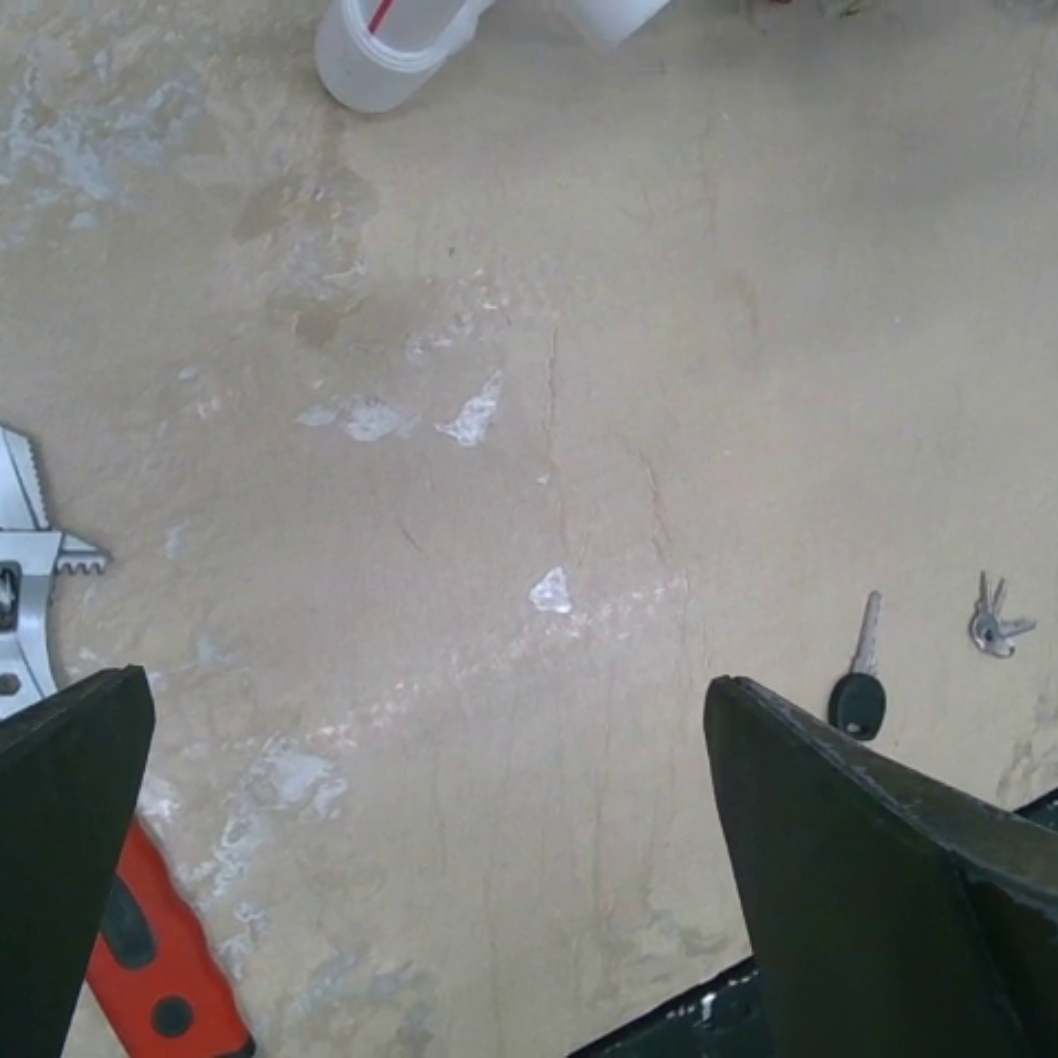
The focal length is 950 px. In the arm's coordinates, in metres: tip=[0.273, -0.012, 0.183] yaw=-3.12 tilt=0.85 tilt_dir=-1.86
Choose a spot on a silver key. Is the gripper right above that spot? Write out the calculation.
Silver key: pixel (988, 629)
Going straight down, the gripper lands at: (271, 585)
Offset right in the picture ~ 0.321 m
Offset up in the picture ~ -0.030 m
Picture right, in the arm's axes = (cos(yaw), sin(yaw)) = (cos(-3.12), sin(-3.12)) = (-1.000, -0.022)
Picture up, in the arm's axes = (-sin(yaw), cos(yaw)) = (0.022, -1.000)
Move = offset right * picture right + offset up * picture up = 0.321 * (-1.000, -0.022) + (-0.030) * (0.022, -1.000) = (-0.322, 0.023) m
New position = tip + move = (0.273, -0.012) + (-0.322, 0.023) = (-0.049, 0.011) m
Distance to move = sqrt((-0.322)**2 + 0.023**2) = 0.323 m
Lined up (within 0.02 m)? 0.323 >= 0.02, so no
